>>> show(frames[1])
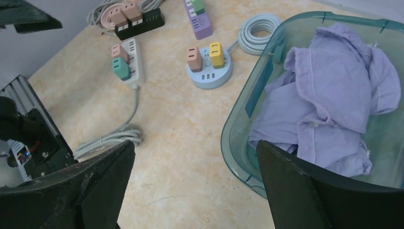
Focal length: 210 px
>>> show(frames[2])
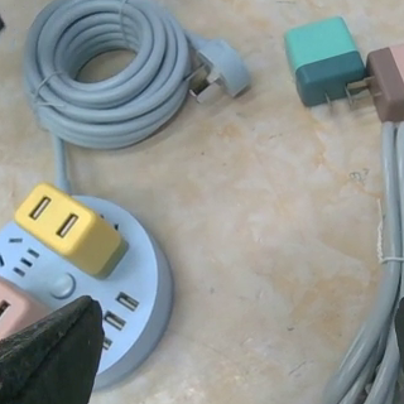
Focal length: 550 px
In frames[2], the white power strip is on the left.
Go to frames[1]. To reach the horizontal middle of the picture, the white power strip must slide right.
